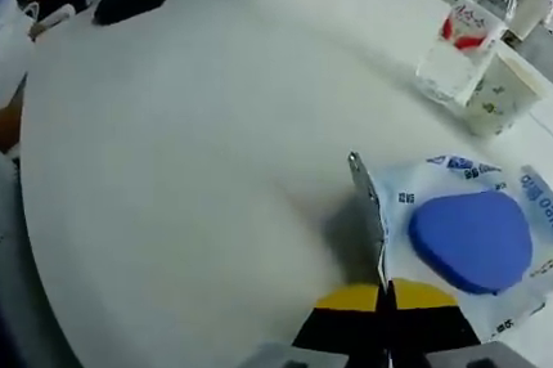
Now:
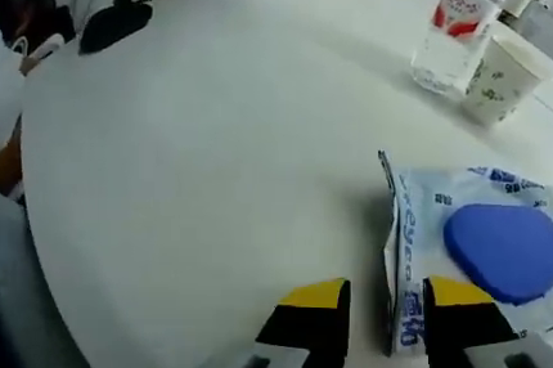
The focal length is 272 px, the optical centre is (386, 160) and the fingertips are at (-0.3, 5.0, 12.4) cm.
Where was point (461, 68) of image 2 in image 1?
[464, 81]
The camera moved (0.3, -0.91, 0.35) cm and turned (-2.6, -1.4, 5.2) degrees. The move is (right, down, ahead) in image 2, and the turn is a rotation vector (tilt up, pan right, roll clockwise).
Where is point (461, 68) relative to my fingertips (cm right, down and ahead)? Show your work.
Same point in image 1: (464, 81)
Lens distortion: small
With the camera's turn undone = (464, 81) rotated by (2.6, 1.4, -5.2) degrees = (464, 60)
Disparity in y = 60 − 68 = -8 px, too small to triangulate
Depth by eye ≈ 25.7 cm
Right of the camera ≈ 7.5 cm
Down from the camera ≈ -9.3 cm
From the fingertips = (right, down, depth) − fingertips = (7.5, -9.3, 25.7) − (-0.3, 5.0, 12.4) = (7.8, -14.3, 13.3) cm
Between the fingers? no
